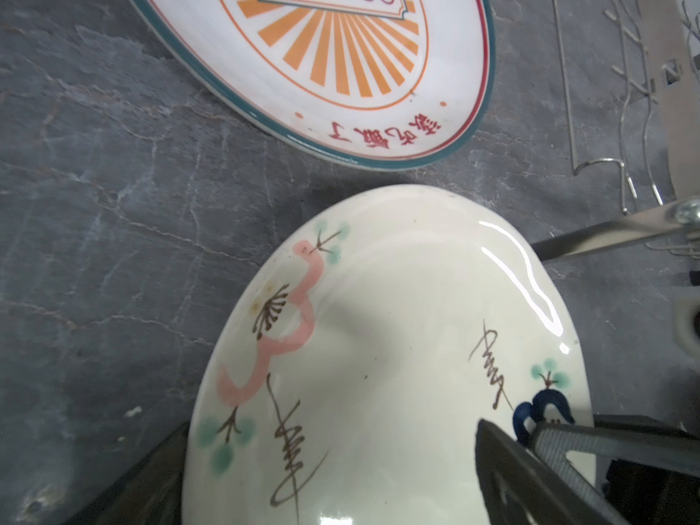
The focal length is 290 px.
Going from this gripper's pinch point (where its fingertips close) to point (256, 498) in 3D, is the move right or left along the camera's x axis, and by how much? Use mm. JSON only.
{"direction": "left", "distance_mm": 26}

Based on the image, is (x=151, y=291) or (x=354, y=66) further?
(x=354, y=66)

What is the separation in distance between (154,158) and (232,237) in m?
0.038

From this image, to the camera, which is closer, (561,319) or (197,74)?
(197,74)

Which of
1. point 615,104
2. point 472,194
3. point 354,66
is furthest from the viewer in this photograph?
point 615,104

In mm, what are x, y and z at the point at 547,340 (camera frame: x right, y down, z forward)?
(110, 41, 167)

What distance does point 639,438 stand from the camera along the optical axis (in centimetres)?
14.3

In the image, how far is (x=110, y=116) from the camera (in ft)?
0.338

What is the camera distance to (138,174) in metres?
0.104

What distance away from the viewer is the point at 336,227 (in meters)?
0.114

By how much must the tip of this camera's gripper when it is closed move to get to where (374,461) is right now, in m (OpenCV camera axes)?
(0.014, 0.022, 0.024)

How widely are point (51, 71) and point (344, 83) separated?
113mm

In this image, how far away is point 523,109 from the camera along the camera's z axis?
0.231 m

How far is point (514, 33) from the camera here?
0.790ft

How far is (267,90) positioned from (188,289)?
0.081 m

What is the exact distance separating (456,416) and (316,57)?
0.173 meters

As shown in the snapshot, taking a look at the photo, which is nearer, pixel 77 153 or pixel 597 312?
pixel 77 153

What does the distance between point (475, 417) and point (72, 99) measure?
20.6 centimetres

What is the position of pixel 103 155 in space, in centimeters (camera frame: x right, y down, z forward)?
(-8.6, -3.5, 10.0)

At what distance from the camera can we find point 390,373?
0.126 metres

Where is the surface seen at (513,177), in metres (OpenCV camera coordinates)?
(0.115, -0.055, 0.212)

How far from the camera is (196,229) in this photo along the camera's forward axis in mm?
111

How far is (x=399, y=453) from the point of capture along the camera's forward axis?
0.122 meters

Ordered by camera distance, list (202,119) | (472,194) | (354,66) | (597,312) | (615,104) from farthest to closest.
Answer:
(615,104), (597,312), (472,194), (354,66), (202,119)

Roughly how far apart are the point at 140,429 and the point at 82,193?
2.99 inches

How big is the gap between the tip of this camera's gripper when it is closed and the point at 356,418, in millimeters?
24

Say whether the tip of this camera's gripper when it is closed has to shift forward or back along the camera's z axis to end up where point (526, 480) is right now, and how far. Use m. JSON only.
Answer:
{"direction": "back", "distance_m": 0.022}
